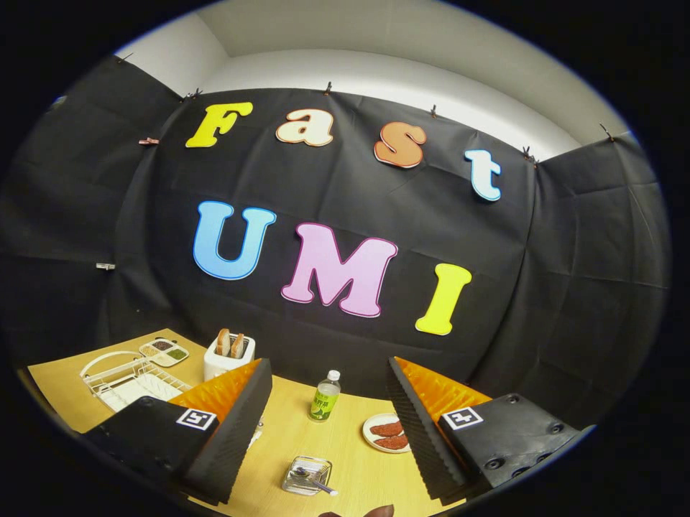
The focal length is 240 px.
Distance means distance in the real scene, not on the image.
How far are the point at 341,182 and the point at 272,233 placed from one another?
312 millimetres

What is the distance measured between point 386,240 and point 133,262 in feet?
3.600

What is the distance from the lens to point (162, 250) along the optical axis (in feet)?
2.519

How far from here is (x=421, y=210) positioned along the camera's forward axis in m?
0.790

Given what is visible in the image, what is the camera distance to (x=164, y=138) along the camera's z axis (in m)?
0.759

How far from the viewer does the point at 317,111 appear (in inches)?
30.75

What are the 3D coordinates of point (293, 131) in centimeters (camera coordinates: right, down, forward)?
(-19.3, -57.7, 78.0)

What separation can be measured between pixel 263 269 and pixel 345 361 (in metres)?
0.479

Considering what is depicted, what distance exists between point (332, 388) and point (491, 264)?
0.762 m

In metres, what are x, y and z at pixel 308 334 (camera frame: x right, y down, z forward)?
(-0.125, 0.306, 0.776)

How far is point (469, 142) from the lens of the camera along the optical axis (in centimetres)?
79.6

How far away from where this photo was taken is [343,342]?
779mm

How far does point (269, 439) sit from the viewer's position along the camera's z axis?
0.375m

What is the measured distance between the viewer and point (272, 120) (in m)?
0.776

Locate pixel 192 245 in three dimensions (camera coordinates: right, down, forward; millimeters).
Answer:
(-581, -65, 769)

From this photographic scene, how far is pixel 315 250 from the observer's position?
0.774m

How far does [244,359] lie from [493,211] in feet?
3.430

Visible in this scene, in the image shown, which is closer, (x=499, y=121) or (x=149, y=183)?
(x=149, y=183)

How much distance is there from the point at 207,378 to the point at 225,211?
0.642 m
